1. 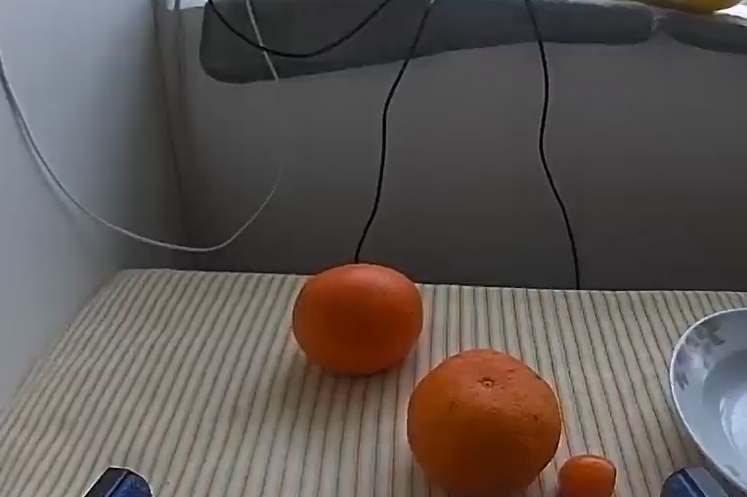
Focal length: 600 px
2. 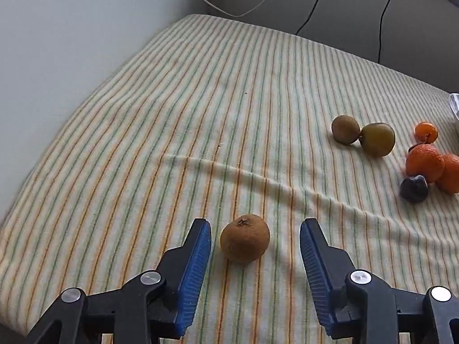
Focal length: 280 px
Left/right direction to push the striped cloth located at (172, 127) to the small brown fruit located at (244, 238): right.
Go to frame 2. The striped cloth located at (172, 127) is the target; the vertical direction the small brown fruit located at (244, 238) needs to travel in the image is up.
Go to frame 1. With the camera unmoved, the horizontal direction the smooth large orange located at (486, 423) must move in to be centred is left.
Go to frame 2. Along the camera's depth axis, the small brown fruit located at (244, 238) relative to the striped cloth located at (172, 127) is closer.
